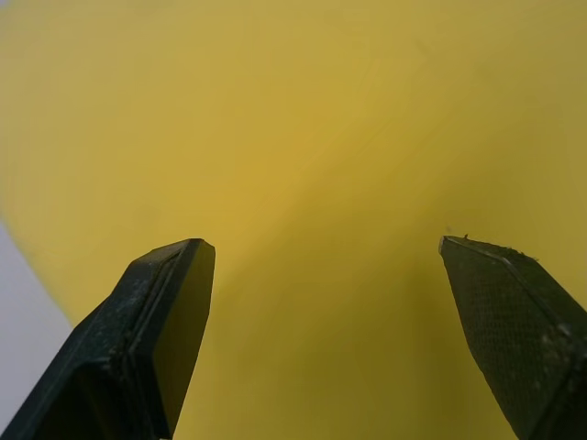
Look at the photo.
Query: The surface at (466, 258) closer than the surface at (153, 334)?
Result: No
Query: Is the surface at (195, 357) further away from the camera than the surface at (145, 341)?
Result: Yes
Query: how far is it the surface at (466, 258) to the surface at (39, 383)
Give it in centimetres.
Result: Roughly 8.7 cm
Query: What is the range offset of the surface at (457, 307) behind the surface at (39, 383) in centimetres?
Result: Roughly 3.9 cm
